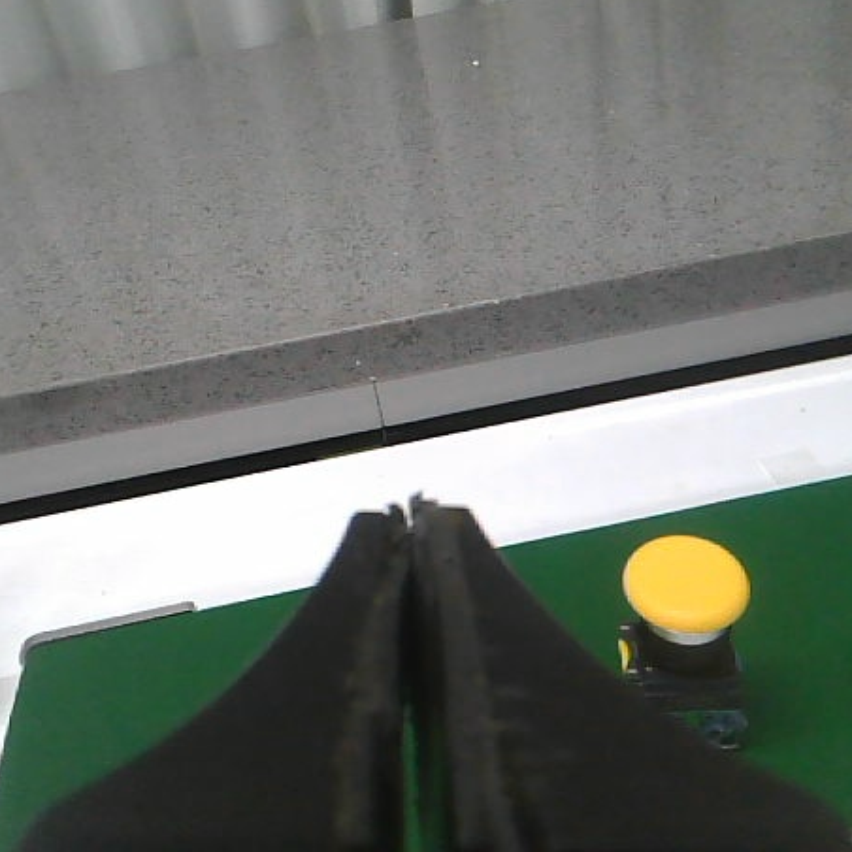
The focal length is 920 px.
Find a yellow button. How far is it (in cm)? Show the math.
Pixel: (687, 583)
Edges: (622, 584), (749, 584)
Span in pixels = 749 - 622 = 127 px
Actual span ≈ 4.0 cm
Depth = focal length × actual span / span in pixels = 920 × 4.0 / 127 = 29.0 cm
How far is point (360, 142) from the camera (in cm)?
77.8
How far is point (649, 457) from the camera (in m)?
0.555
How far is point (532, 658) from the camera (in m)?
0.081
